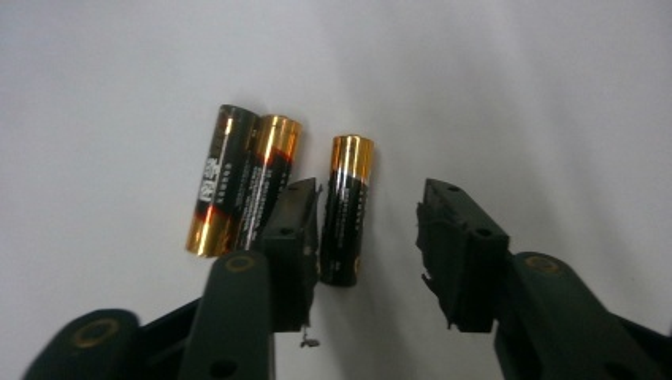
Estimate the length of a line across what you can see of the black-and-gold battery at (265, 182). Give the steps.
Actual span ≈ 1.1 cm
Edge pixels: (250, 179), (284, 187)
Span in pixels = √((284 − 250)² + (187 − 179)²) = 35 px
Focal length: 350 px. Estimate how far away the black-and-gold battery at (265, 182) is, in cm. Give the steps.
Depth = focal length × actual span ÷ span in pixels = 350 × 1.1 ÷ 35 = 11.0 cm
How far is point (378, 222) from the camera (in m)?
0.126
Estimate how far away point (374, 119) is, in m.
0.127
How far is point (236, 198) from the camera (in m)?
0.111
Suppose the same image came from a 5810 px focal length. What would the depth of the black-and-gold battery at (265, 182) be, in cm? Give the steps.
Depth = focal length × actual span ÷ span in pixels = 5810 × 1.1 ÷ 35 = 182.6 cm
